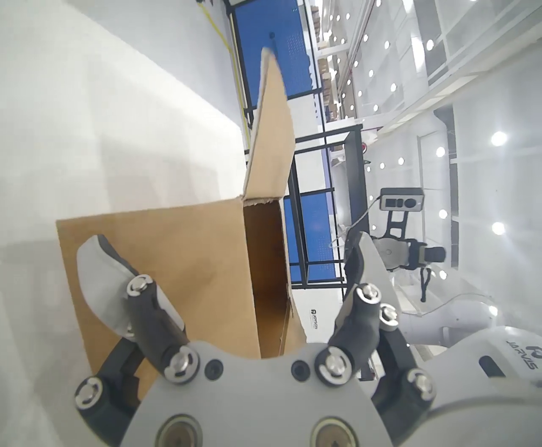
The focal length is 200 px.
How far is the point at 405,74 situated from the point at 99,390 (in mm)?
5659

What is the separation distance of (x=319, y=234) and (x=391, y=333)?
10.852 ft

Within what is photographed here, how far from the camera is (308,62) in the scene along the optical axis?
2807 mm

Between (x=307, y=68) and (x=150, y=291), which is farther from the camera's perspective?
(x=307, y=68)

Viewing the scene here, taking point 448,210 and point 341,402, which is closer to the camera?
point 341,402

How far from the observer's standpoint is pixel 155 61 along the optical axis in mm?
1227

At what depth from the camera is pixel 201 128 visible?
0.46 meters

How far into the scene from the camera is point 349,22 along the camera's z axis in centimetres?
405.2

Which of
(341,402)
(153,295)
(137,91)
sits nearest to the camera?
(341,402)

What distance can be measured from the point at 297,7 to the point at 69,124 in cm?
399.1

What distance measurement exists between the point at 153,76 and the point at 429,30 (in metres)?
5.19

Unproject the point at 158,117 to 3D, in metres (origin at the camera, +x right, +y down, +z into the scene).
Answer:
(-0.161, -0.175, 0.316)

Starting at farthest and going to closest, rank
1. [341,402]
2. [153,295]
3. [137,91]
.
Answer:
[137,91]
[153,295]
[341,402]

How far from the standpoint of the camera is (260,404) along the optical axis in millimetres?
48

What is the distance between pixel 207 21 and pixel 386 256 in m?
2.98

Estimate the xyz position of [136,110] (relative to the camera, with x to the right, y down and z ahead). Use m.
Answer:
(-0.171, -0.163, 0.272)

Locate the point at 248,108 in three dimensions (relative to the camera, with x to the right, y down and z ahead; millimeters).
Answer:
(-170, -1839, 3117)

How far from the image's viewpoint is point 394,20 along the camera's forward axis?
3.45 m

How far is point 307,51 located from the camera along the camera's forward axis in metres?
2.78

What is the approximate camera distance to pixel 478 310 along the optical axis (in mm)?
468

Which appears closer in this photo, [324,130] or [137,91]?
[137,91]

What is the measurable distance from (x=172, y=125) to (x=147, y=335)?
0.38 meters

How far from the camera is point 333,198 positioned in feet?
10.12
